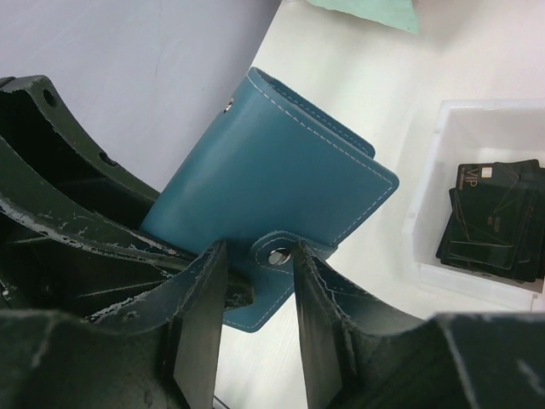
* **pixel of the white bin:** (499, 112)
